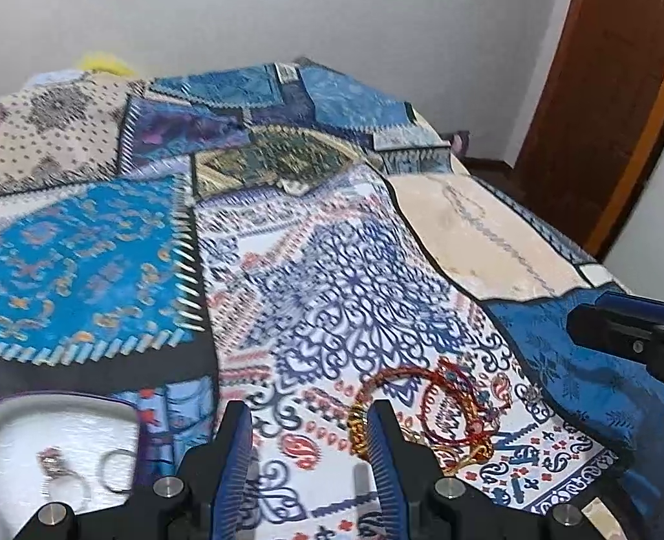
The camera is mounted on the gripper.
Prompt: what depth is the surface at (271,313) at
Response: around 21.6 cm

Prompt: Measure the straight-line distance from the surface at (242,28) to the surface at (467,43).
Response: around 101.3 cm

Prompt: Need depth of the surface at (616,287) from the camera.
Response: around 31.5 cm

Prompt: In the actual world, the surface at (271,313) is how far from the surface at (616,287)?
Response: around 32.6 cm

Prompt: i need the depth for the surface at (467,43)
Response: around 155.9 cm

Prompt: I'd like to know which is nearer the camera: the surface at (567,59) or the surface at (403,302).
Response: the surface at (403,302)

